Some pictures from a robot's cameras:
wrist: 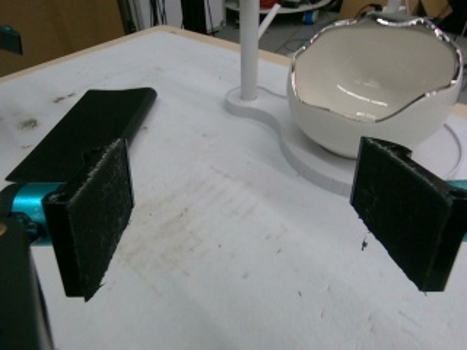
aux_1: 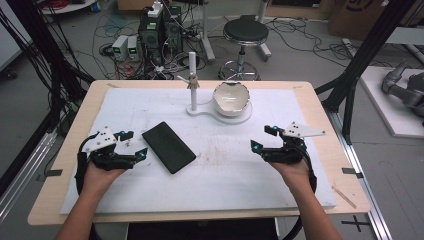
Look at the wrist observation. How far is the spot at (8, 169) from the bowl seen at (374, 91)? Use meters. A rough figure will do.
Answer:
0.38
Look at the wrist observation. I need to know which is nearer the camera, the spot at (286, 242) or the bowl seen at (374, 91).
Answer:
spot at (286, 242)
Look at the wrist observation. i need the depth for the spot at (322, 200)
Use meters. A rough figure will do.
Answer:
0.27
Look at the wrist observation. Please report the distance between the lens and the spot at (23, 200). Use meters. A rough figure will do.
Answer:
0.08
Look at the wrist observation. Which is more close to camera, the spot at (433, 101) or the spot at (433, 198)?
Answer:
spot at (433, 198)
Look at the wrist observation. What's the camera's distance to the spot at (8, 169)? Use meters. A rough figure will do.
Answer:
0.32
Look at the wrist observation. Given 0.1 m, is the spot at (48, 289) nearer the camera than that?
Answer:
no
